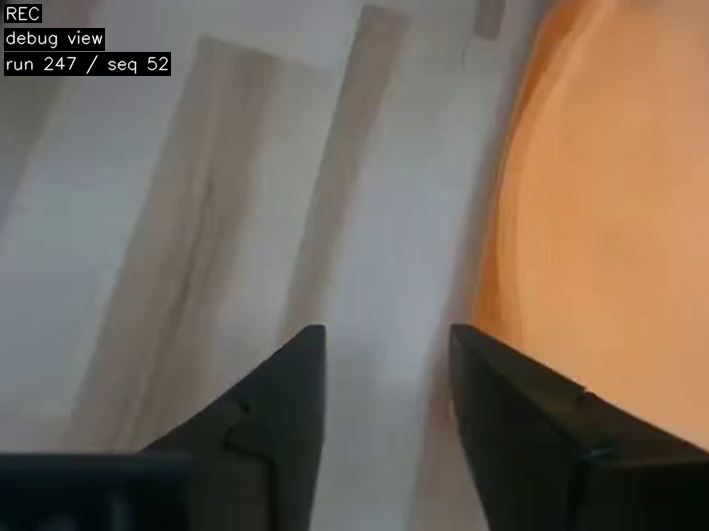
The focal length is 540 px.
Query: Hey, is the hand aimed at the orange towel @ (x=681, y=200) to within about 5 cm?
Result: no
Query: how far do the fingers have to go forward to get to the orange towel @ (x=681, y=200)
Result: ~5.8 cm
